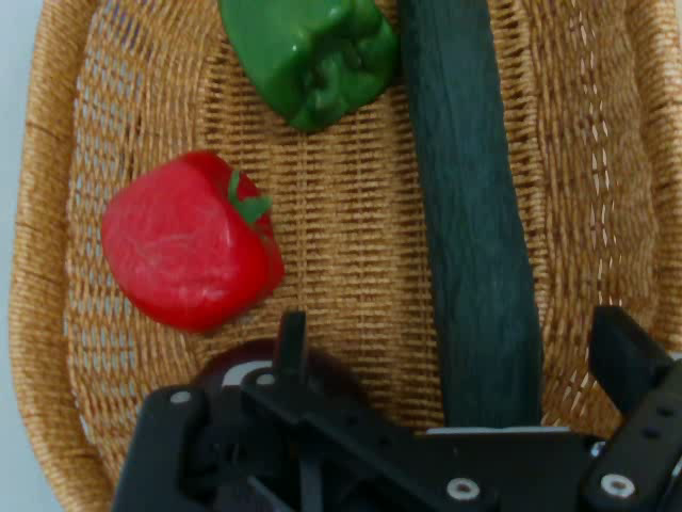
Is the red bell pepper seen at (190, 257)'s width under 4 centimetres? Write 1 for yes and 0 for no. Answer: 0
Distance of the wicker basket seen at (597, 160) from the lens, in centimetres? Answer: I'd estimate 25.8 centimetres.
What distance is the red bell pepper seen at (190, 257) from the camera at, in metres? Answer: 0.257 metres from the camera.
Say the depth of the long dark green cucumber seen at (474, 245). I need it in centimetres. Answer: Estimated at 22.2 centimetres.
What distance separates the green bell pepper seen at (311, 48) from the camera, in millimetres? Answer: 269 millimetres or so.
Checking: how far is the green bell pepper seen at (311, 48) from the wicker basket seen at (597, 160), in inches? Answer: About 4.9 inches apart.
